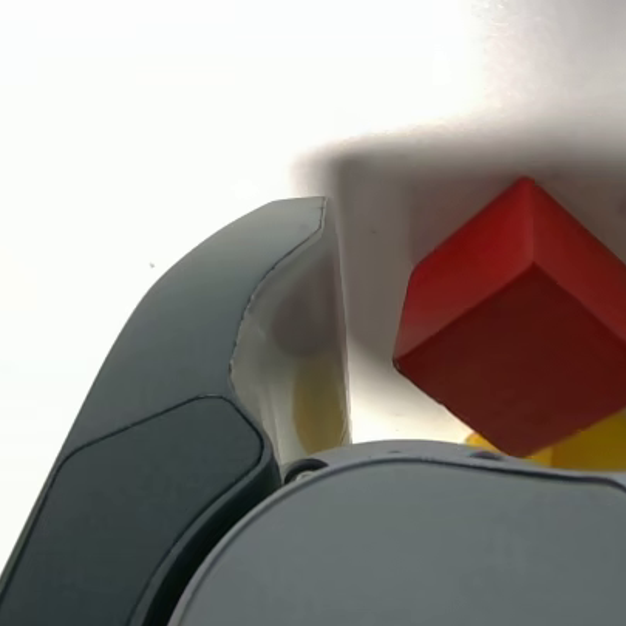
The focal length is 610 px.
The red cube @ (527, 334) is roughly 5.4 cm across.
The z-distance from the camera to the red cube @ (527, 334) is 11.7 cm.
